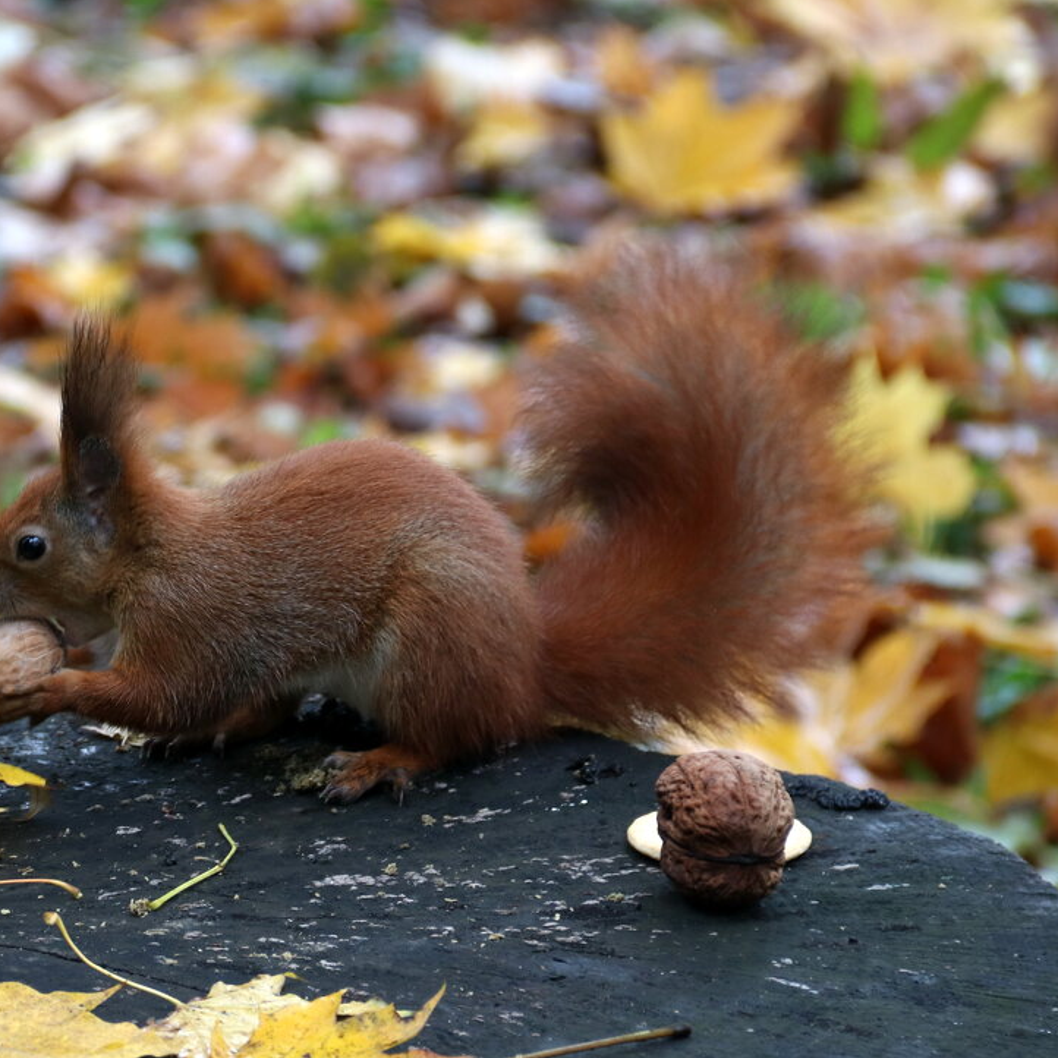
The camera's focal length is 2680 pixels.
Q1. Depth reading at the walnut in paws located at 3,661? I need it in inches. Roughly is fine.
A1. 27 inches

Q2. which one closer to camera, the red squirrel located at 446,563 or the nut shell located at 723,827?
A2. The nut shell

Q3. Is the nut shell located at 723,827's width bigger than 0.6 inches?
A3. Yes

